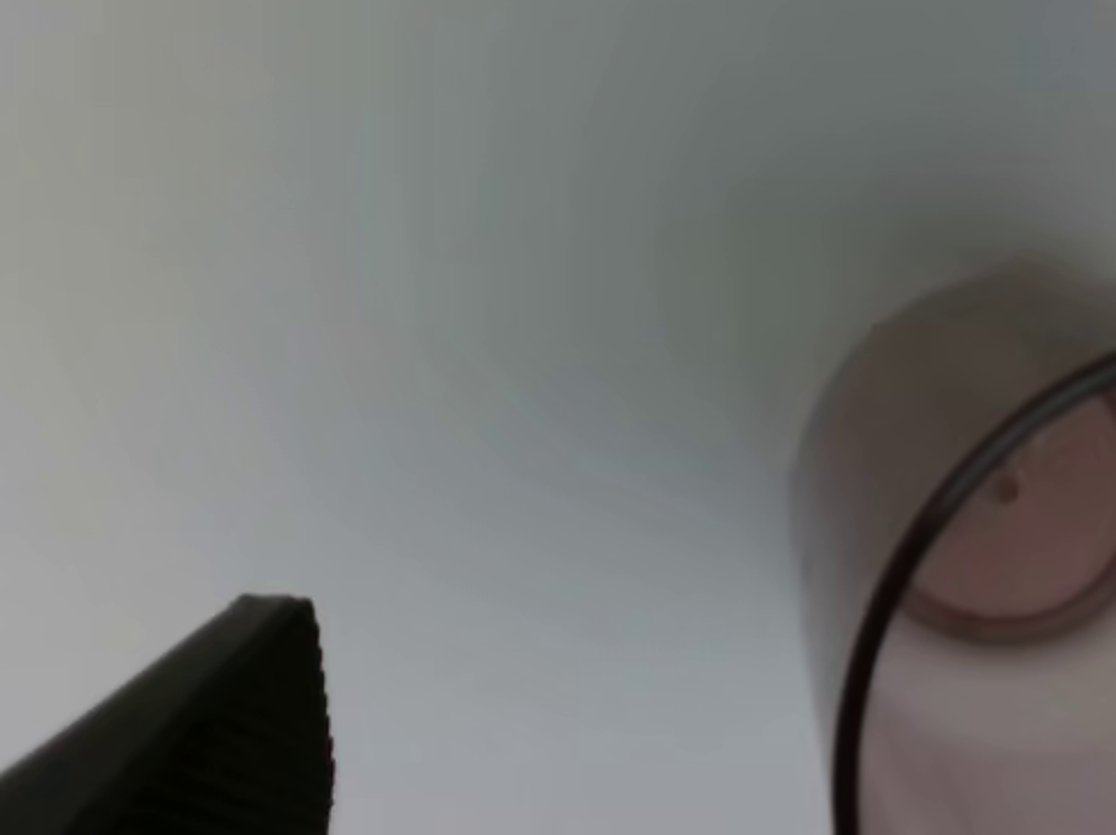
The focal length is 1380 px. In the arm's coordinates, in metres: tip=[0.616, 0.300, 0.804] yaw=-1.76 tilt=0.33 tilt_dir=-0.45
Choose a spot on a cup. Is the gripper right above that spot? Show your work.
Cup: at (1069, 587)
Going straight down, the gripper lands at: (712, 463)
Gap right in the image ~ 0.051 m
Gap up in the image ~ -0.019 m
Image right, in the arm's axes = (cos(yaw), sin(yaw)) = (cos(-1.76), sin(-1.76)) = (-0.188, -0.982)
Image up, in the arm's axes = (-sin(yaw), cos(yaw)) = (0.982, -0.188)
Move = gap right * image right + gap up * image up = 0.051 * (-0.188, -0.982) + (-0.019) * (0.982, -0.188) = (-0.028, -0.047) m
New position = tip + move = (0.616, 0.300) + (-0.028, -0.047) = (0.588, 0.253) m
Length of the move = sqrt((-0.028)**2 + (-0.047)**2) = 0.055 m
Lined up (within 0.02 m)? 0.055 >= 0.02, so no
